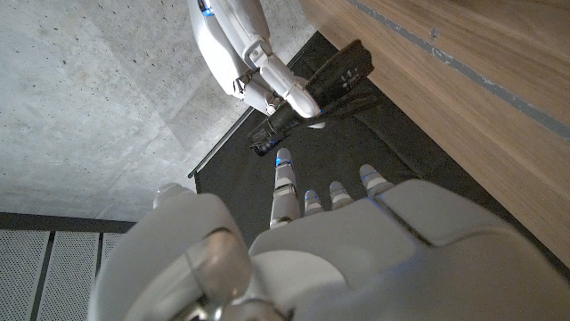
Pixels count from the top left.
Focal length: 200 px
**Guess how far the surface at (402, 96) is from the lens. (Unit: centimeters) Round it. Digits only.**
50

**Guess how far the surface at (429, 177) is from the lens. (Unit: centimeters) Round it. Digits only.**
48

**Guess how far the surface at (380, 105) is from the lens. (Unit: centimeters) Round it. Digits only.**
60

**Guess how far the surface at (485, 91) is from the lens. (Unit: centimeters) Round it. Digits only.**
26

**Guess how far the surface at (120, 41) is from the lens. (Unit: centimeters) Round it. Digits only.**
65

